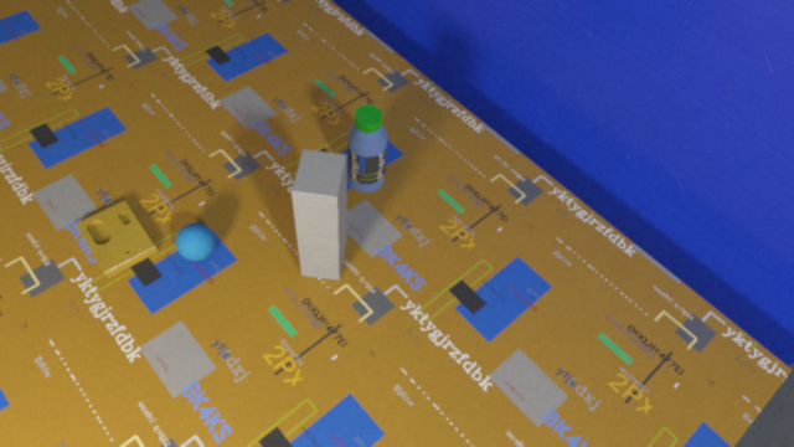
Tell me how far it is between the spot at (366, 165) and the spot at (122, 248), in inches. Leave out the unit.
11

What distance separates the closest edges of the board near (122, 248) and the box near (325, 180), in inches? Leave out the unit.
6

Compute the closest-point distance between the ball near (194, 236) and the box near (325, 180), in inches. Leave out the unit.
4

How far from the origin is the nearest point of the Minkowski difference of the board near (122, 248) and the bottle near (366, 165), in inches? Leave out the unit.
9

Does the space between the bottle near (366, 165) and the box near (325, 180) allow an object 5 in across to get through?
no

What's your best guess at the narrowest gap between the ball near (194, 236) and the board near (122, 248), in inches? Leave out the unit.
1

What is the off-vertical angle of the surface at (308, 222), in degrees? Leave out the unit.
0

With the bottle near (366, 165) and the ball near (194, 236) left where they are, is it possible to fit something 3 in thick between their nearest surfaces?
yes

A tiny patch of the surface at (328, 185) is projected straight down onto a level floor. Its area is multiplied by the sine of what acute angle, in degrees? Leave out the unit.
90

